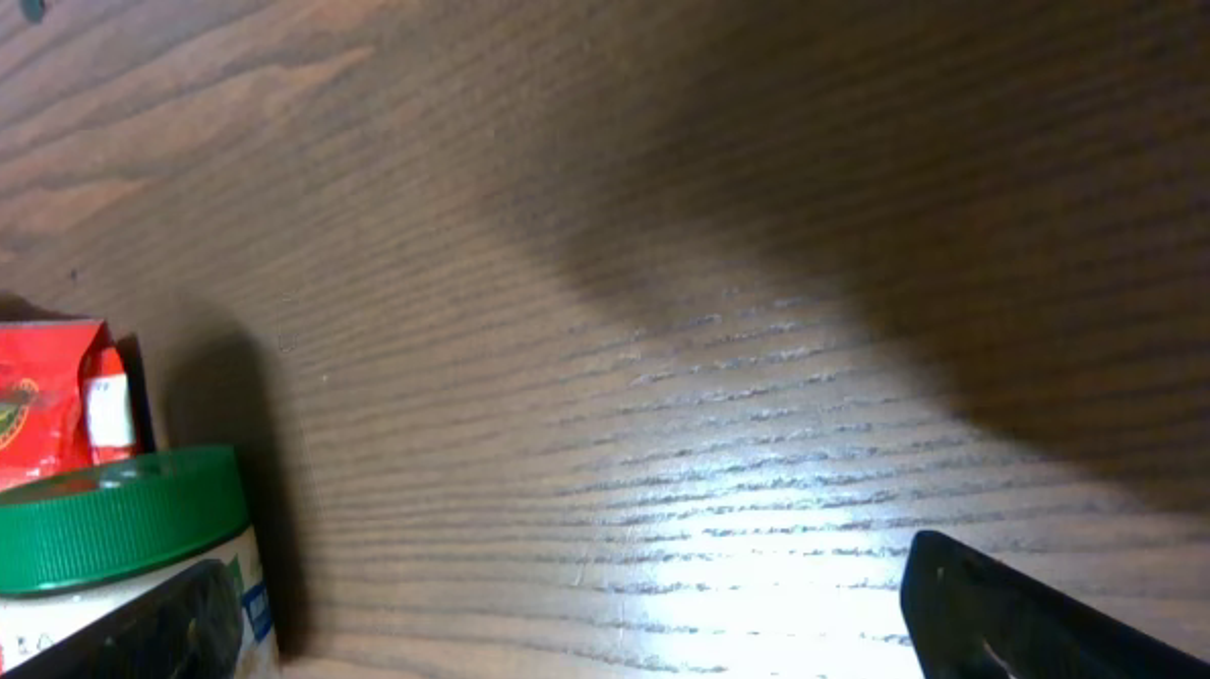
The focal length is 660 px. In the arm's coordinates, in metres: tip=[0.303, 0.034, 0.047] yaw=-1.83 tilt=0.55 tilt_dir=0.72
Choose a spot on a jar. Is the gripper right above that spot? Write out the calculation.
Jar: pixel (96, 531)
Where the gripper would land: (676, 486)
Gap right in the image ≈ -0.136 m
Gap up in the image ≈ -0.019 m
Image right, in the arm's axes = (cos(yaw), sin(yaw)) = (cos(-1.83), sin(-1.83)) = (-0.256, -0.967)
Image up, in the arm's axes = (-sin(yaw), cos(yaw)) = (0.967, -0.256)
Move = gap right × image right + gap up × image up = -0.136 × (-0.256, -0.967) + (-0.019) × (0.967, -0.256) = (0.016, 0.136) m
Target = tip + move = (0.303, 0.034) + (0.016, 0.136) = (0.319, 0.170) m
Distance to move = √(0.016² + 0.136²) = 0.137 m
Lined up (within 0.02 m)? 0.137 ≥ 0.02, so no
